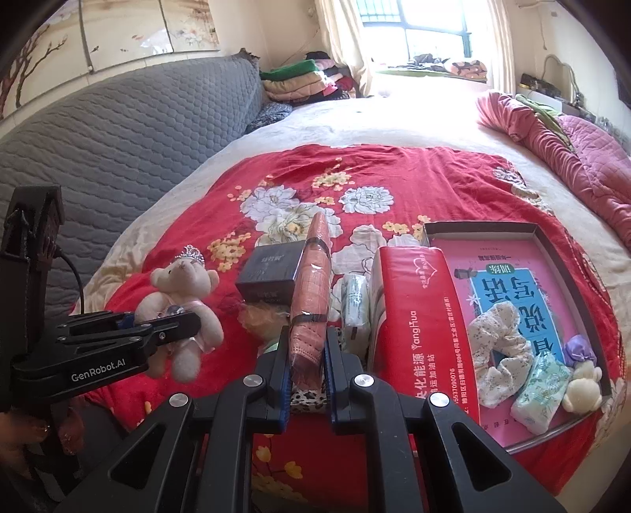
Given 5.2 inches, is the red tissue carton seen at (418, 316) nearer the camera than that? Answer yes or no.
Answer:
no
